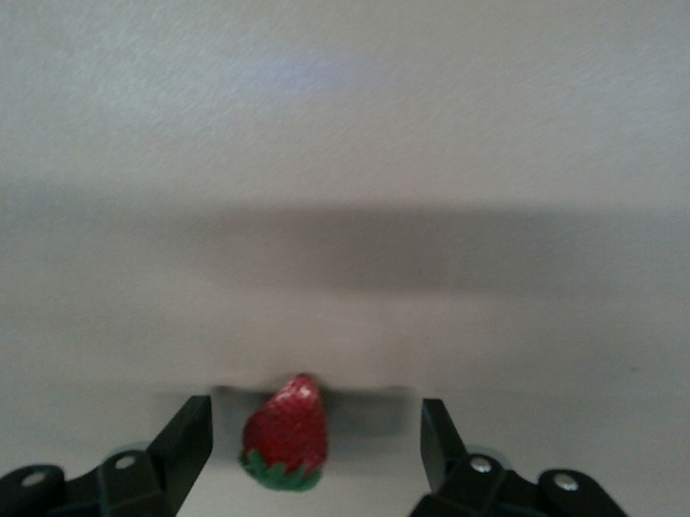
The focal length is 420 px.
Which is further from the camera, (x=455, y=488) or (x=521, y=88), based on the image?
(x=521, y=88)

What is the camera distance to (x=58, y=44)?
128mm

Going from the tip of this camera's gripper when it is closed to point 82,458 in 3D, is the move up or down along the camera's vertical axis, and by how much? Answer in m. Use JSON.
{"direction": "down", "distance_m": 0.019}

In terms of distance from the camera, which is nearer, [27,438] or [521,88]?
[521,88]

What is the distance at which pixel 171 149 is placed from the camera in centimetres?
13.6

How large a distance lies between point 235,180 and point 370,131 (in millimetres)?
47

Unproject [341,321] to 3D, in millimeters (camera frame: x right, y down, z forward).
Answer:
(-2, 22, 151)

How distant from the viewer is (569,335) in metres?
0.154

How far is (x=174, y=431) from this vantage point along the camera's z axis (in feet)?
0.415

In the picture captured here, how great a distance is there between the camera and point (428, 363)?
15.6cm

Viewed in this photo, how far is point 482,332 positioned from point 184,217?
4.47 inches

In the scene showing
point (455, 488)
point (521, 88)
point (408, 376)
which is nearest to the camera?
point (455, 488)

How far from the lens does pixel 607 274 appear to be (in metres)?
0.149

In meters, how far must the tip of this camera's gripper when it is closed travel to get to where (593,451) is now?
0.111

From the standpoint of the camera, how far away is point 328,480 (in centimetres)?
16.8

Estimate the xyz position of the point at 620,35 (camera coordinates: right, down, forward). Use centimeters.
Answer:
(8.6, -7.1, 13.0)

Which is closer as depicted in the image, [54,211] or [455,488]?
[455,488]

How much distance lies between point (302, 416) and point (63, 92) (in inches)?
5.17

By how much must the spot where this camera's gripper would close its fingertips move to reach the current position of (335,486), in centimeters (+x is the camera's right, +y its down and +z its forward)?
(0.6, 3.2, 0.5)

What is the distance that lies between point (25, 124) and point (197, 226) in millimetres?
63

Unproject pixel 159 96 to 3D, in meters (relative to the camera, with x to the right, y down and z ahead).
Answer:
(-0.060, -0.052, 0.132)

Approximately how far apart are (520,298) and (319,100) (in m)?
0.098

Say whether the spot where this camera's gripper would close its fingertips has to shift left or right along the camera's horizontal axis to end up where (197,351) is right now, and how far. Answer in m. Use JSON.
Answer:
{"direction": "left", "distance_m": 0.045}

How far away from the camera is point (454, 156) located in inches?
5.44

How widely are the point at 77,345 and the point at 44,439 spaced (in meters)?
0.044

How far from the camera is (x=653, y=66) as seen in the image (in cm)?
13.2

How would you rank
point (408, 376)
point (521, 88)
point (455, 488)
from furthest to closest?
1. point (408, 376)
2. point (521, 88)
3. point (455, 488)
